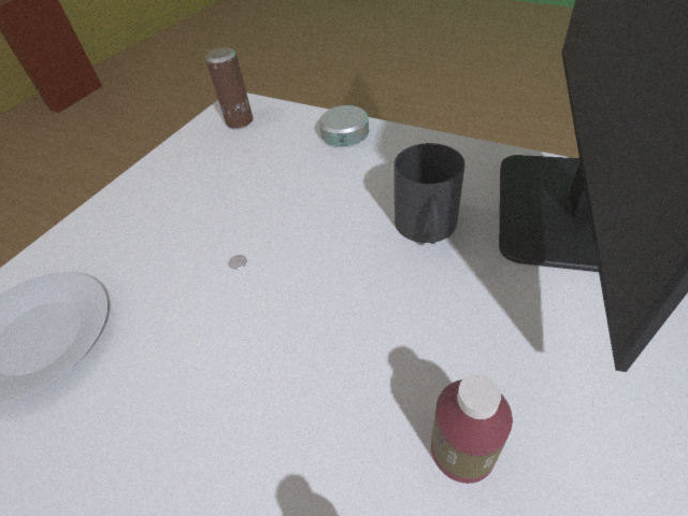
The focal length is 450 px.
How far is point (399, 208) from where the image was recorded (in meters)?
0.588

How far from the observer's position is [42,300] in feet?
1.936

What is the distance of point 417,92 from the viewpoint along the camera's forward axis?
236.3 cm

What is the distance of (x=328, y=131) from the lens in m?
0.754

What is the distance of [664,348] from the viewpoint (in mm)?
474

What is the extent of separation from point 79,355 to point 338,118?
52.6 cm

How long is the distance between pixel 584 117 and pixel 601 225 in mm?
183

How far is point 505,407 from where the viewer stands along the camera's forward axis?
35.4cm

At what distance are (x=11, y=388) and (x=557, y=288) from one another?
2.089 ft

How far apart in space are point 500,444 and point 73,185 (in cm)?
229.1

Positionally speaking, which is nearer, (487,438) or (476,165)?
(487,438)

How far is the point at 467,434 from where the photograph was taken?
0.343 meters

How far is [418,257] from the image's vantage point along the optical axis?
589 mm

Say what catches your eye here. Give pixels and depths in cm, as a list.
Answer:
- mug (428, 196): 54.4 cm
- bottle (470, 428): 34.1 cm
- can (229, 87): 77.9 cm
- plate (27, 338): 55.3 cm

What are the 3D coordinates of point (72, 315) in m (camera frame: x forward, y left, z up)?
(0.571, 0.349, -0.074)

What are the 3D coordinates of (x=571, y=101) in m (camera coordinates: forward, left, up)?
(0.639, -0.320, 0.220)

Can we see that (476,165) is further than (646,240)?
Yes

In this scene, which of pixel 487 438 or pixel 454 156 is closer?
pixel 487 438
